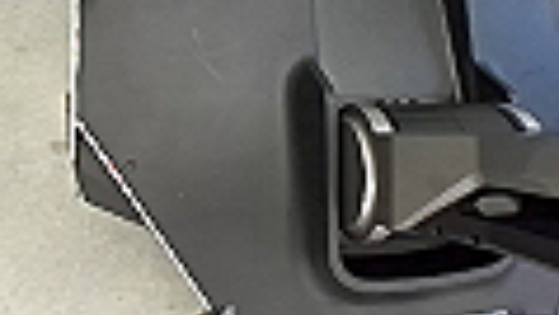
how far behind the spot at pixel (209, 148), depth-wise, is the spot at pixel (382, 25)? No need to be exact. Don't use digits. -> ninety-one millimetres
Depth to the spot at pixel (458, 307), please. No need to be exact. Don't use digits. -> four hundred forty-nine millimetres
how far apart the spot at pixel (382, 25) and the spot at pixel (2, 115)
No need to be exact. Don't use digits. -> five hundred seventy-two millimetres
